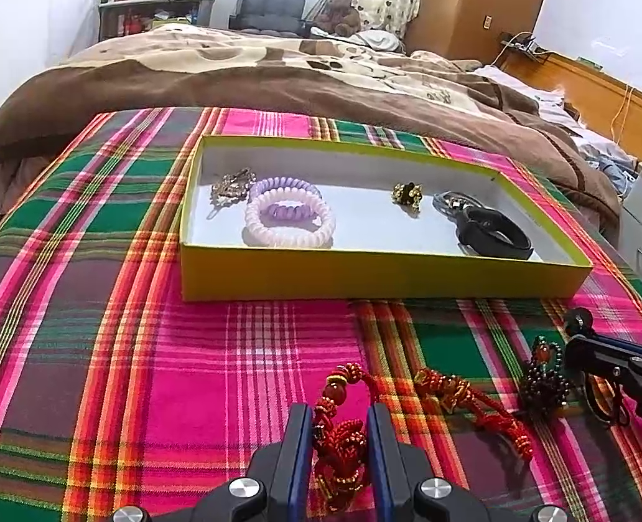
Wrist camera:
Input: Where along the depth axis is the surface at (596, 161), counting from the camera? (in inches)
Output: 41.9 in
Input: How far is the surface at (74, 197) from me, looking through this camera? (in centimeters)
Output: 24.1 cm
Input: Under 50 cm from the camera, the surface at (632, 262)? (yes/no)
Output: no
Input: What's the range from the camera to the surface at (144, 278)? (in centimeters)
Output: 19.1 cm
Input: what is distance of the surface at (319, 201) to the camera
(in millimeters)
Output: 247 mm
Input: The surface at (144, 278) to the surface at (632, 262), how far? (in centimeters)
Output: 121.8 cm
